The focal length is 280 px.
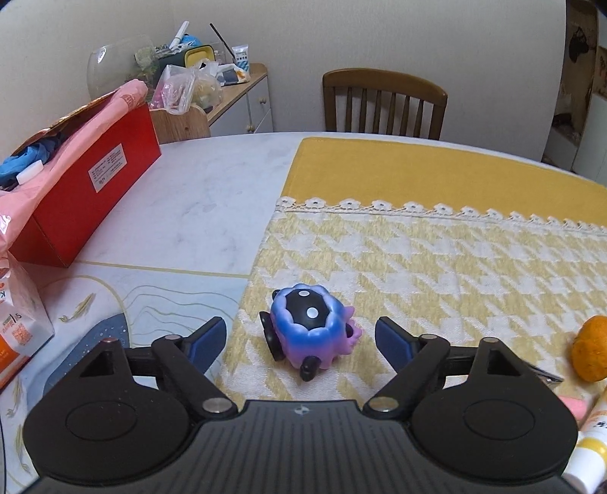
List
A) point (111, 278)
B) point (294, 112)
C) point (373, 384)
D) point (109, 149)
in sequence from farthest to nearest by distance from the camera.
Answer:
point (294, 112) > point (109, 149) > point (111, 278) > point (373, 384)

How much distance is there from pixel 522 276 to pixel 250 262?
25.9cm

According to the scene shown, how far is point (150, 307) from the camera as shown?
220 mm

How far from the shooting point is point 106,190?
321 mm

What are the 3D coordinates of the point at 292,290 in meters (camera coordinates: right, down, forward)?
(-0.005, 0.022, 0.169)

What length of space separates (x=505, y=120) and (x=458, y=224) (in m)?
1.092

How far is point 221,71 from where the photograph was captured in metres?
0.723

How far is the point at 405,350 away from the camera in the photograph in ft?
0.354

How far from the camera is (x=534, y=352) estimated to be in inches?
6.18

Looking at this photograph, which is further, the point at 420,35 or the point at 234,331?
the point at 420,35

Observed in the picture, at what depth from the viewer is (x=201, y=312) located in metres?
0.215

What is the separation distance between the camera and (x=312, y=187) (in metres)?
0.325

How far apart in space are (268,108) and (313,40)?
12.42 inches

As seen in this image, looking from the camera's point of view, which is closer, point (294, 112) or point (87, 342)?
point (87, 342)

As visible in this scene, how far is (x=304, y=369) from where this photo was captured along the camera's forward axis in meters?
0.143

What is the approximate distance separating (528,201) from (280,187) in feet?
1.104

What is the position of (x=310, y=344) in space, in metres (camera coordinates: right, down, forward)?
(0.005, 0.048, 0.145)

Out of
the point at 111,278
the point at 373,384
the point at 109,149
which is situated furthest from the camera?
the point at 109,149

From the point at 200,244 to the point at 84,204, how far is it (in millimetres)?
183

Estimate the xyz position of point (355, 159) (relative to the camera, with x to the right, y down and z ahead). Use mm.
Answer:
(74, -126, 367)

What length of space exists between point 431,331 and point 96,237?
15.18 inches

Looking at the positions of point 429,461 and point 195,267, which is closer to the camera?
point 429,461

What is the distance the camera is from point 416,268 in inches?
9.00
